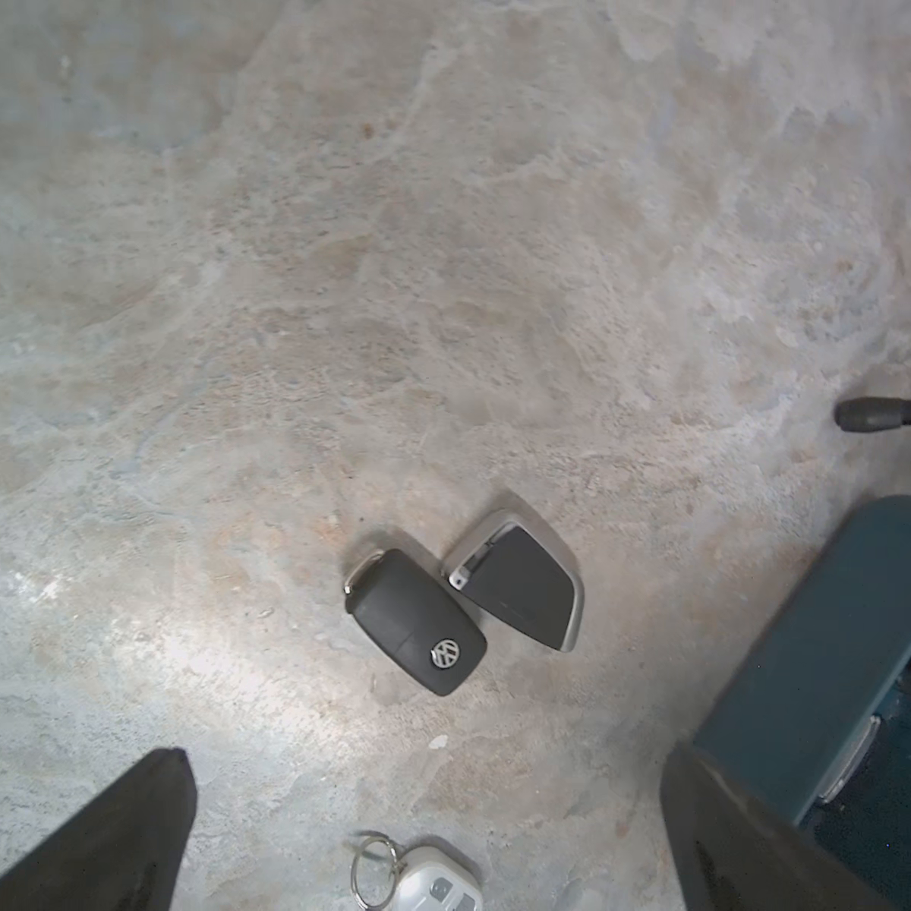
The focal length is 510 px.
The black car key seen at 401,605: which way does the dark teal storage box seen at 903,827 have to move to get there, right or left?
Left
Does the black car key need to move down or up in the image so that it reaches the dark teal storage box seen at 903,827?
Down
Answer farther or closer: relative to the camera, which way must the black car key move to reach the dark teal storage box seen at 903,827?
Farther
